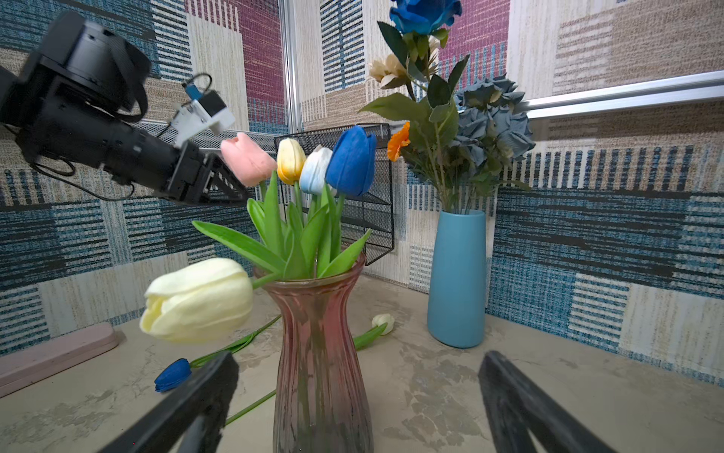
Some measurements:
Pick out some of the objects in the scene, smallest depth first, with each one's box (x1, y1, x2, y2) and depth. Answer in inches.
blue tulip: [325, 126, 377, 196]; 7.1 in
white tulip: [299, 145, 336, 196]; 8.3 in
pink glass vase: [263, 254, 373, 453]; 8.6 in
yellow tulip: [277, 139, 306, 186]; 10.2 in
blue rose: [489, 107, 535, 160]; 15.3 in
blue rose: [450, 108, 492, 172]; 15.8 in
blue rose: [454, 76, 525, 108]; 16.1 in
blue vase: [427, 210, 488, 348]; 16.4 in
orange flower: [387, 122, 410, 162]; 18.2 in

